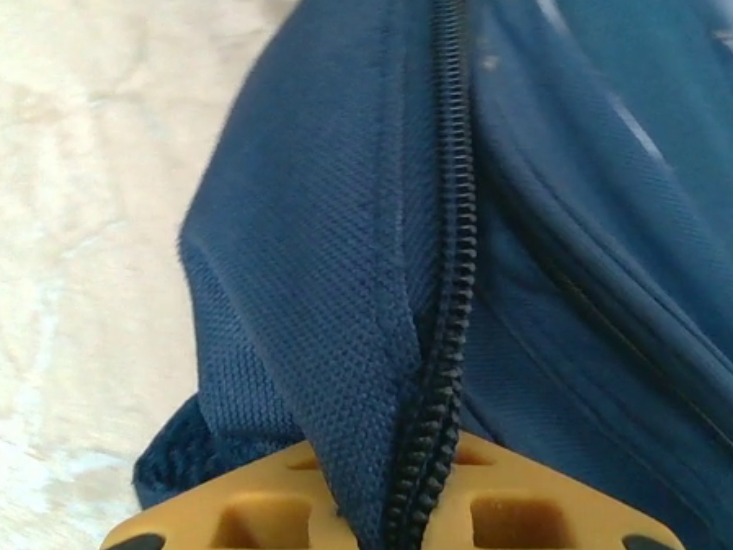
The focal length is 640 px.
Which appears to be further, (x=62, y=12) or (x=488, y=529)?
(x=62, y=12)

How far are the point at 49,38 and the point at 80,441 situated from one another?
0.460 ft

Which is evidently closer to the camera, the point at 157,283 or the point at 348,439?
the point at 348,439

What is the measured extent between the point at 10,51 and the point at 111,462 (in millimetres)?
145

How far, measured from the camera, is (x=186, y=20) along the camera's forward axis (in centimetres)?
24.7

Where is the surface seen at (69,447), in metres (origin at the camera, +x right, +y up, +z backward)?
(-0.094, -0.055, -0.212)

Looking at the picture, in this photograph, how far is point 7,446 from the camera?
0.675 ft

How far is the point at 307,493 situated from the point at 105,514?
167 millimetres

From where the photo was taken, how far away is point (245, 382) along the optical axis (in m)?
0.09

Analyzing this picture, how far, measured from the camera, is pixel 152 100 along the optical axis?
237 mm

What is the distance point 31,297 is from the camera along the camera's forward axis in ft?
0.70

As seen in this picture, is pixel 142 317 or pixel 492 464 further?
pixel 142 317

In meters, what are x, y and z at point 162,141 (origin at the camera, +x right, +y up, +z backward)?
(-0.075, 0.050, -0.236)

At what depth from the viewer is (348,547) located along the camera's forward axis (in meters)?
0.06

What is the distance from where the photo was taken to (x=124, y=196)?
0.750 feet

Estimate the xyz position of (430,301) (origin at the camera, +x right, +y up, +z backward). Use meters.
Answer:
(0.008, -0.003, -0.078)

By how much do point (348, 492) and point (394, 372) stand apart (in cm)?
1.4

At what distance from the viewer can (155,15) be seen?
0.794 ft

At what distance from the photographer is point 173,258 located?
0.23m

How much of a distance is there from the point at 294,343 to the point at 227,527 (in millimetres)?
21

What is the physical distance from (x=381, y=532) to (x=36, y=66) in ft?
0.72
